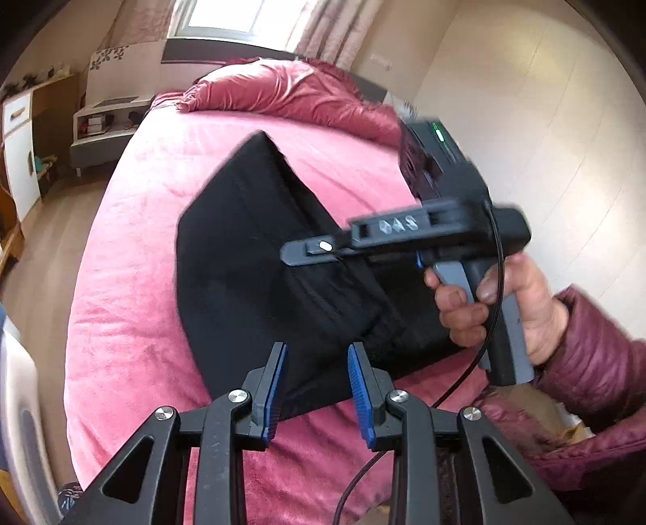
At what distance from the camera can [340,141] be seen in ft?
3.214

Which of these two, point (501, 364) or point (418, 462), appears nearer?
point (418, 462)

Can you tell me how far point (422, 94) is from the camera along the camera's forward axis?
2065 millimetres

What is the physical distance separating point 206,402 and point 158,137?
74.4 centimetres

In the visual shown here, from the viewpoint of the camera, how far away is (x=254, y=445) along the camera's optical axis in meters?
0.067

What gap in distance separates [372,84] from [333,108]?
1.210 meters

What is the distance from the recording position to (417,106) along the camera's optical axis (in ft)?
7.127

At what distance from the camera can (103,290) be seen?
0.232 m

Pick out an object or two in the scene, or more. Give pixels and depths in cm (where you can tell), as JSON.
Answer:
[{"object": "black pants", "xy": [259, 283]}, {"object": "pink bed", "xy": [133, 283], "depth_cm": 25.6}]

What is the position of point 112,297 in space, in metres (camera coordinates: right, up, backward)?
(-0.256, -0.019, -0.232)

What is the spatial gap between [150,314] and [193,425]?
230 millimetres

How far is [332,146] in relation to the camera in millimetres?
871

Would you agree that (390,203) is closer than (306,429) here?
No

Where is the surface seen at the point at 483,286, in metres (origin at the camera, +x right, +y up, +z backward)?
(0.106, -0.003, -0.131)

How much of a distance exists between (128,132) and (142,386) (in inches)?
63.07

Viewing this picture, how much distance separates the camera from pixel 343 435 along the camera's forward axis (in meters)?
0.232

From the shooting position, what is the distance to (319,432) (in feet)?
0.747

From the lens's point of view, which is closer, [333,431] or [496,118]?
[333,431]
